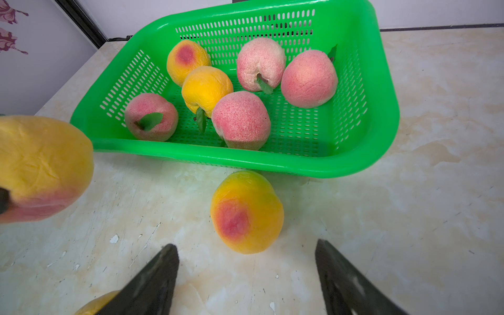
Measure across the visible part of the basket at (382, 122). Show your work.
Real span: about 38.1 cm
Edges: (89, 89), (394, 89)
Span in the image = 394 - 89 = 305 px
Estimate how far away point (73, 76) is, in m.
0.509
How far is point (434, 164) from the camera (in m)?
0.206
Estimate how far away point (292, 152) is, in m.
0.251
